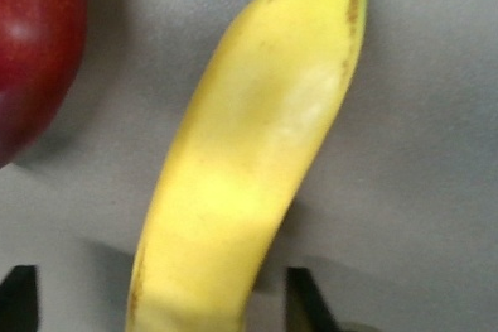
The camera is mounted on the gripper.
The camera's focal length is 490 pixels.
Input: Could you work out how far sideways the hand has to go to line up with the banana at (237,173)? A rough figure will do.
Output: right: 2 centimetres
